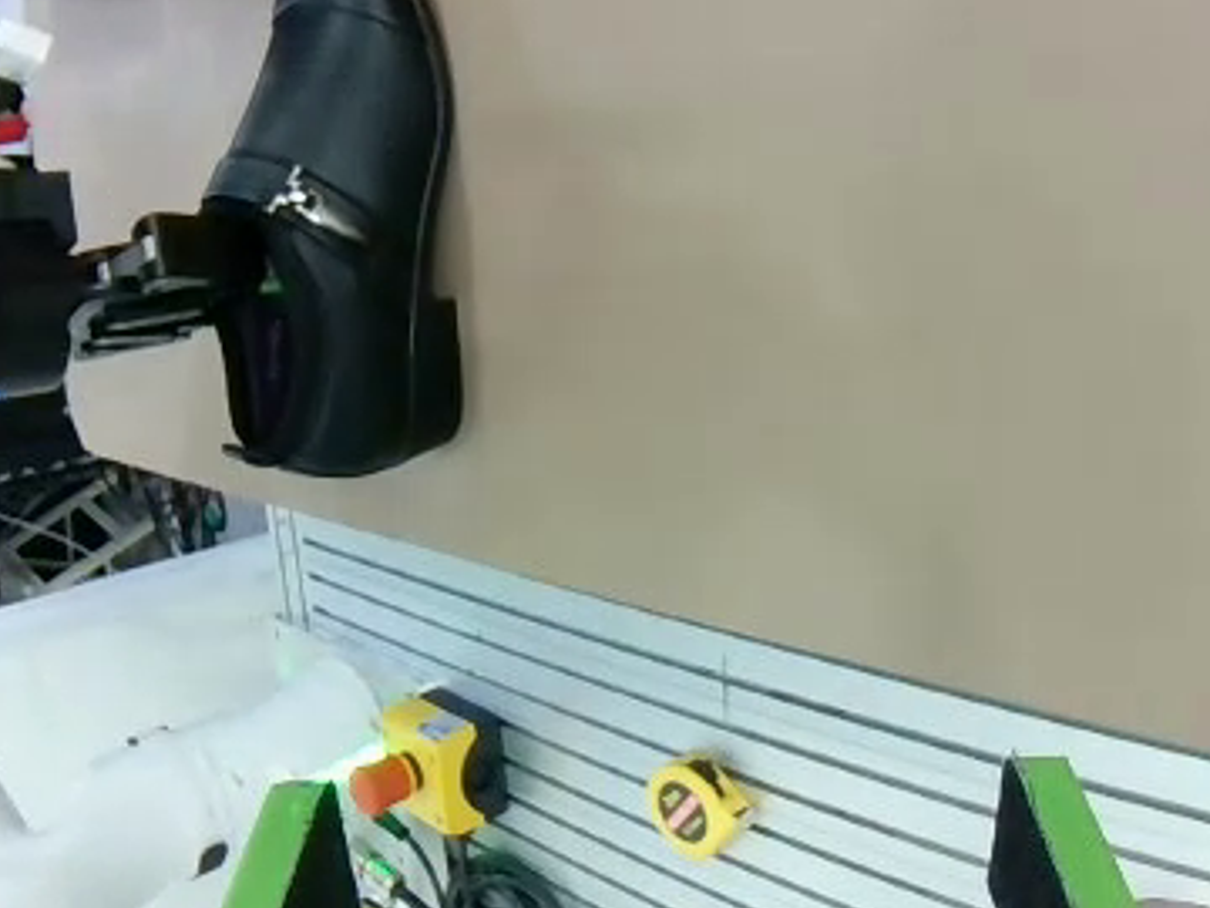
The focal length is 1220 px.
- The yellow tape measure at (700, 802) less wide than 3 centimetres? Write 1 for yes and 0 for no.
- 0
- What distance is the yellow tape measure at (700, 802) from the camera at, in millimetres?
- 679 millimetres
